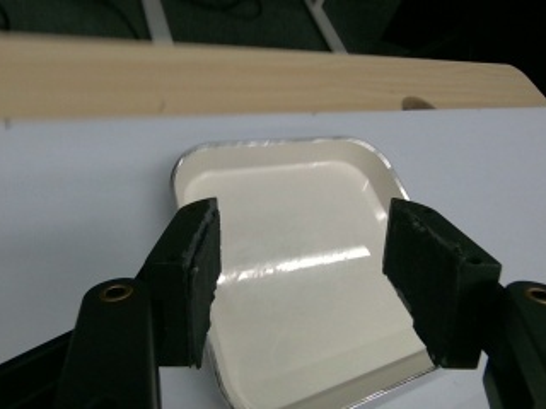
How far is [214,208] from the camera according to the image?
9.3 centimetres

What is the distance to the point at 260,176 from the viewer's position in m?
0.250

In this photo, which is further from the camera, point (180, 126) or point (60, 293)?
point (180, 126)

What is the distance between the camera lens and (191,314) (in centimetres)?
6.9

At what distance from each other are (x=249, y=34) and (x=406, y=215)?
1213 millimetres

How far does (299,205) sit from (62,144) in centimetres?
14.9

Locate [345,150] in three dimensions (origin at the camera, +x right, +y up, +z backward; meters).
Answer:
(0.054, 0.040, -0.279)

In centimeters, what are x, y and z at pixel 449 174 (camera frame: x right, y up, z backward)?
(15.1, 2.6, -31.6)

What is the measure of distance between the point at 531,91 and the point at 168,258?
23.10 inches

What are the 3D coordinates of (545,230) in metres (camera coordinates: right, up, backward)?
(0.236, -0.023, -0.320)

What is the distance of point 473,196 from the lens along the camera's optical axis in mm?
312

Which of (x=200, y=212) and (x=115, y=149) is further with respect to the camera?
(x=115, y=149)

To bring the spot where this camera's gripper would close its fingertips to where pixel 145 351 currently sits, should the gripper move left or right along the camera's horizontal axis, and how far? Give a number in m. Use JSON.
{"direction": "left", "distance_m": 0.027}

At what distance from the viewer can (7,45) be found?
26.3cm

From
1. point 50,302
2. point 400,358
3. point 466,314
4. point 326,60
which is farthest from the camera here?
point 326,60

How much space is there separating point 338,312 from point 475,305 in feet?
0.503

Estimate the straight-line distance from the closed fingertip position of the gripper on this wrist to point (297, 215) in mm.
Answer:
130

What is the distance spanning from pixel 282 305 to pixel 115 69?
8.61 inches

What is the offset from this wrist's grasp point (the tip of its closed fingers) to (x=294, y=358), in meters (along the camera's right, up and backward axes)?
(0.002, -0.074, -0.083)

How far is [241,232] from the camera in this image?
0.224 m

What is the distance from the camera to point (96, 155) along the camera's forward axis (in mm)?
218

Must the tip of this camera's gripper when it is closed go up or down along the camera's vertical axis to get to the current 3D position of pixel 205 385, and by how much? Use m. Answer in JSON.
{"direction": "down", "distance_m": 0.079}

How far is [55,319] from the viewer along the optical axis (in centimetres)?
17.0

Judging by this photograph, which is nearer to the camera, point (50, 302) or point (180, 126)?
point (50, 302)

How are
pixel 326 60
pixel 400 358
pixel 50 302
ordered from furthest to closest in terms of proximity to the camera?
pixel 326 60 > pixel 400 358 > pixel 50 302

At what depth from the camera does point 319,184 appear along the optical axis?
10.37 inches

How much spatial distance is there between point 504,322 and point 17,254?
200 mm
